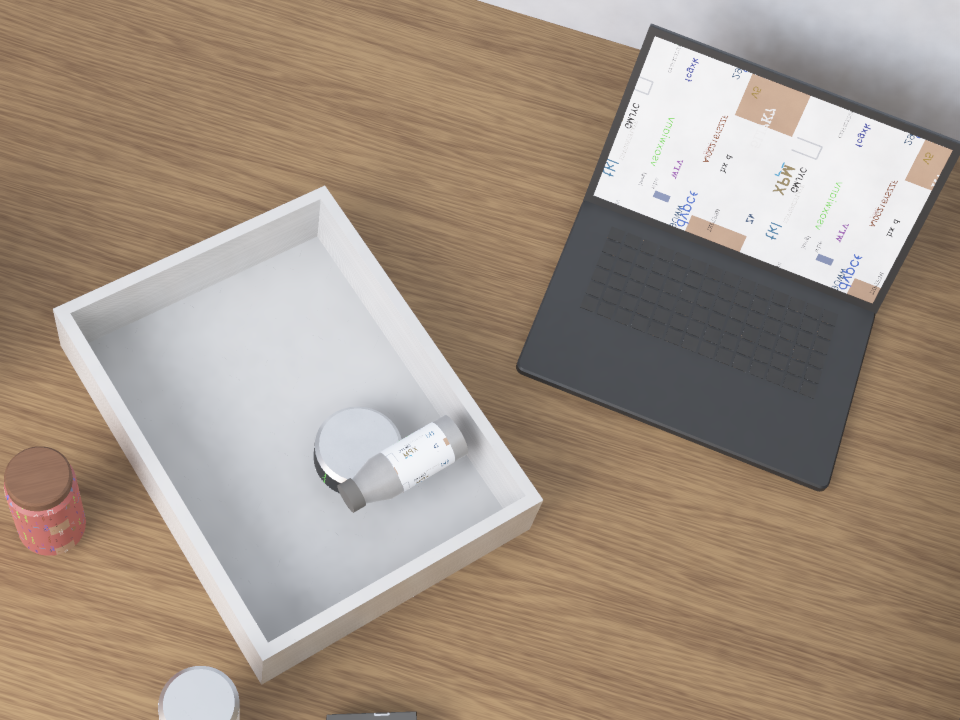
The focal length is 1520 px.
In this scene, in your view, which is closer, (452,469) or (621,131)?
(452,469)

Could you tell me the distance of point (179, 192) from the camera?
161.8 centimetres

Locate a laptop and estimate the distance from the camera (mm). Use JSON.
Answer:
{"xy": [735, 256], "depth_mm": 1664}

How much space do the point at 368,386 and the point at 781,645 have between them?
48.0 centimetres

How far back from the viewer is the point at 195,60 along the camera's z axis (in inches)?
66.95

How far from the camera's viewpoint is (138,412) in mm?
1491

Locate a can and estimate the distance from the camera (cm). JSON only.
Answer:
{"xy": [350, 443], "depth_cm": 147.0}

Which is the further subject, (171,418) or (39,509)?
(171,418)

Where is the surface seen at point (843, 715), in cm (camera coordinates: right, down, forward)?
(34.7, 33.9, 145.3)

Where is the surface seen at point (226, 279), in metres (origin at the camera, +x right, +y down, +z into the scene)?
(-0.262, -0.083, 1.574)

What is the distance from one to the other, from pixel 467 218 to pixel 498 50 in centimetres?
23.8

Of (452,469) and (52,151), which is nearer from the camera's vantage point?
(452,469)

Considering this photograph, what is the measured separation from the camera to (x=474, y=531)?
1406mm

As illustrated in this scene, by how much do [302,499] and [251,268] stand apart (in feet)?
0.86

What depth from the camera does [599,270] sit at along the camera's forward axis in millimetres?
1632

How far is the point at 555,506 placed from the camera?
1511 millimetres

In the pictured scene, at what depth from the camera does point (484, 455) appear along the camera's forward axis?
1477 millimetres

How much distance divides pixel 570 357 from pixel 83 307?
49.1cm

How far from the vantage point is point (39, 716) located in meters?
1.35
